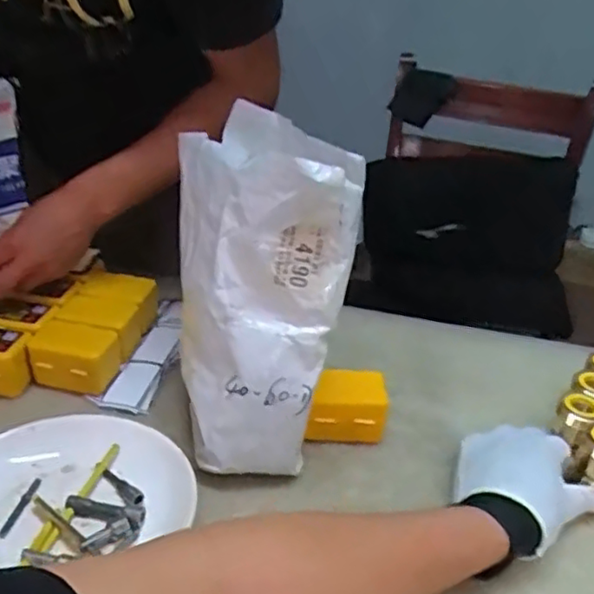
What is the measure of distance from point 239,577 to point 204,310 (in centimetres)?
26.6

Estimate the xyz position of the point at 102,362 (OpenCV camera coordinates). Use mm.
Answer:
(-191, 64, 637)

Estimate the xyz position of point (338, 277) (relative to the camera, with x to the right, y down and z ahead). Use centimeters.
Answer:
(3.3, -1.5, 52.0)

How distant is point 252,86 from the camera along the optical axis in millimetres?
724

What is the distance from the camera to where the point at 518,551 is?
0.49 meters

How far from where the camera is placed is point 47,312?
68.4 centimetres

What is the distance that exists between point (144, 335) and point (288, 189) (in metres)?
0.33

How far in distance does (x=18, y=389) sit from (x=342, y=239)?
14.79 inches

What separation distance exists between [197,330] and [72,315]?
20.1 centimetres

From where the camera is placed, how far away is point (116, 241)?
77.0 cm

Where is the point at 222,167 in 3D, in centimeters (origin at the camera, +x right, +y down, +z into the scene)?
(-5.9, -10.2, 51.7)

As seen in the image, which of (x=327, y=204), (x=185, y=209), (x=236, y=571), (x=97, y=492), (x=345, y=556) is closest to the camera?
(x=236, y=571)

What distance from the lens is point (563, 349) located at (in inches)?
30.56

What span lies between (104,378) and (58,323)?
0.08 metres

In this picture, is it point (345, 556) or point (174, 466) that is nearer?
point (345, 556)

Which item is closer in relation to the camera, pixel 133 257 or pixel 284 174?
pixel 284 174

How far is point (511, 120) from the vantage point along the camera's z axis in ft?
4.63

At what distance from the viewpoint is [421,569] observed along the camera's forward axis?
1.315 feet

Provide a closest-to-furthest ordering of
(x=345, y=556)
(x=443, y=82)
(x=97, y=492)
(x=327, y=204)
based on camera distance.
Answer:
(x=345, y=556)
(x=327, y=204)
(x=97, y=492)
(x=443, y=82)

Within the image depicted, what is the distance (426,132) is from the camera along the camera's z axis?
143.5 centimetres

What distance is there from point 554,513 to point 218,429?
0.902 feet

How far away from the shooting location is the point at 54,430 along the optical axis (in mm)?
567
